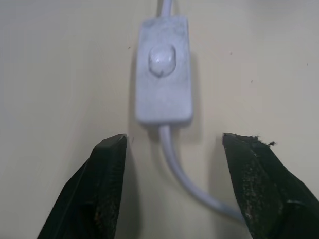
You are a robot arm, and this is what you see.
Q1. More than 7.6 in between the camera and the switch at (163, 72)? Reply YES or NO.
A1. NO.

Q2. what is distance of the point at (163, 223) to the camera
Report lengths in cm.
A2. Depth: 9.3 cm.

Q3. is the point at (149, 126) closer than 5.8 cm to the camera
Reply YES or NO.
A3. NO.

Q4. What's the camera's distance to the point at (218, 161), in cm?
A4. Looks like 10.0 cm.

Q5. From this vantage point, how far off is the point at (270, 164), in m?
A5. Roughly 0.067 m from the viewpoint.

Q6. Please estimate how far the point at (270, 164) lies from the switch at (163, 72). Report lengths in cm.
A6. It comes to 5.7 cm.

